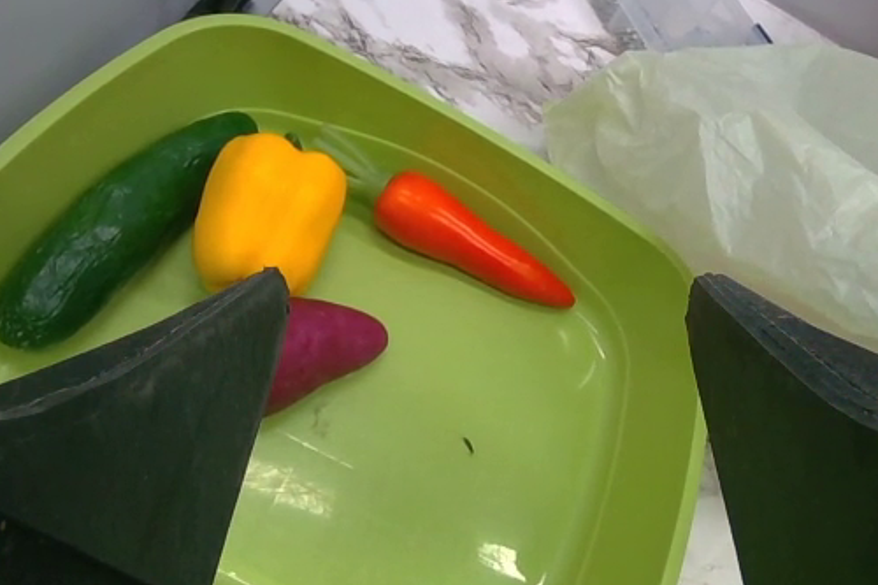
A curtain drawn across the picture starting from the left side would cover which first, the red pepper seen at (x=418, y=215) or the yellow pepper seen at (x=274, y=195)?
Answer:
The yellow pepper
Imagine showing someone this image flipped left-to-right; which object would they see farther left, the red pepper seen at (x=418, y=215) or the yellow pepper seen at (x=274, y=195)?
Answer:
The red pepper
